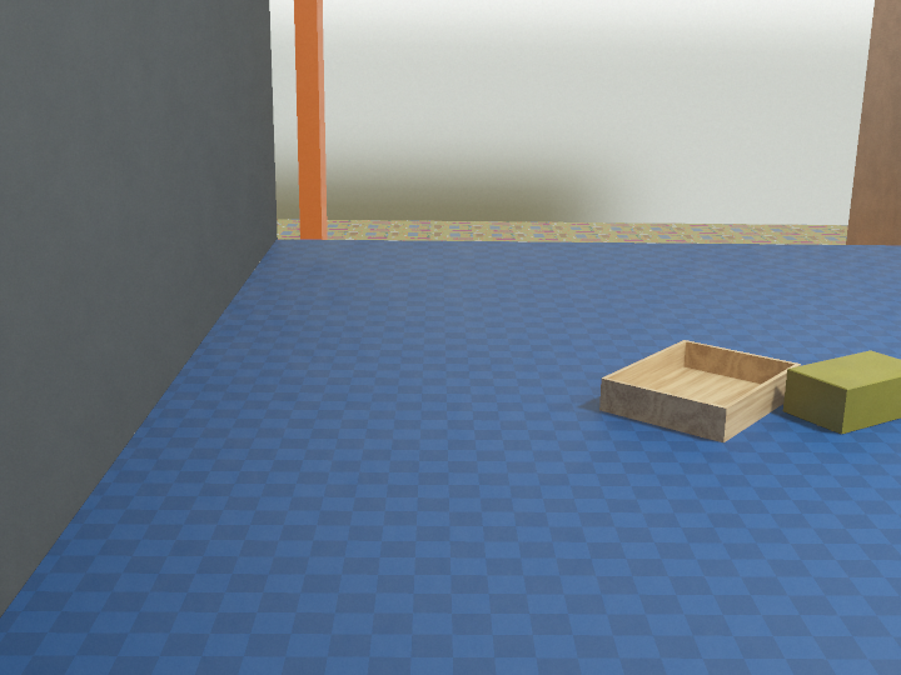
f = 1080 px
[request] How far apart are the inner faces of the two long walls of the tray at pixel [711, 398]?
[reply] 91 mm.
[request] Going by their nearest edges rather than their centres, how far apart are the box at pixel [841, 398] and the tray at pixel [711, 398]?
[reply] 7 mm.
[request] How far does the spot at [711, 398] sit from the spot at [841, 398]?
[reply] 98 mm.
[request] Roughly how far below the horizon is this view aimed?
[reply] 16°.
